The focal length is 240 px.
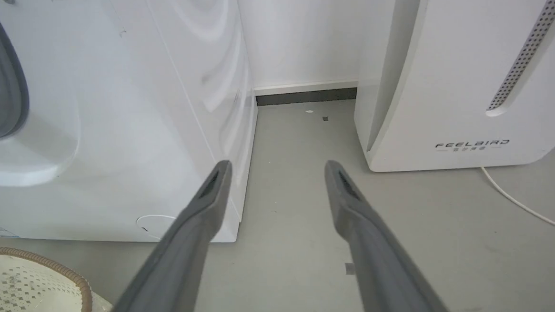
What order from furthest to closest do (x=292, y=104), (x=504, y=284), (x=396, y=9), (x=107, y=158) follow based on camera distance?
(x=292, y=104)
(x=504, y=284)
(x=396, y=9)
(x=107, y=158)

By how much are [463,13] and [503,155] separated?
1.187ft

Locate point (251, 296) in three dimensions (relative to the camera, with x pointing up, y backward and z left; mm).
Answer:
(-254, -421, 47)

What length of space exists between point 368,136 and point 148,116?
1.482ft

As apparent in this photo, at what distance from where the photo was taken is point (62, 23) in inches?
6.92

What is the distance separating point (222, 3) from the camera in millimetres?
465

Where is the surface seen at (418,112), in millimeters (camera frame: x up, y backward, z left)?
(77, -421, -253)

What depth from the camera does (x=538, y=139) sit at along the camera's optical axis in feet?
1.497

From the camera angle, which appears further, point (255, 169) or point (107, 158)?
point (255, 169)

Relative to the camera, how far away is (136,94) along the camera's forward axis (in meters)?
0.222

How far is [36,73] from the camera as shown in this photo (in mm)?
231

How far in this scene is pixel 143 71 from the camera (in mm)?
207

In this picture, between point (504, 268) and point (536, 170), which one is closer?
point (504, 268)

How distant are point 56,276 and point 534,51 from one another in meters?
0.815

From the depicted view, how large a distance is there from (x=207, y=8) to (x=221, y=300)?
507 millimetres

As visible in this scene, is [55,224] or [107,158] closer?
[107,158]

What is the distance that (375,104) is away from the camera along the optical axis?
1.552 ft

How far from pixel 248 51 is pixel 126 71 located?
0.561m

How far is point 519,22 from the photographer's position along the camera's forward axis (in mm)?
297

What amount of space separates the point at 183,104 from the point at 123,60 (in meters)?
0.084

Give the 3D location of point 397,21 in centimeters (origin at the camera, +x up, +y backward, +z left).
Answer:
(20.5, -35.3, -18.3)

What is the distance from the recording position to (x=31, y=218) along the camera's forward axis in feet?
1.431

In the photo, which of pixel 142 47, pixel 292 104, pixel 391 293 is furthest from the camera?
pixel 292 104
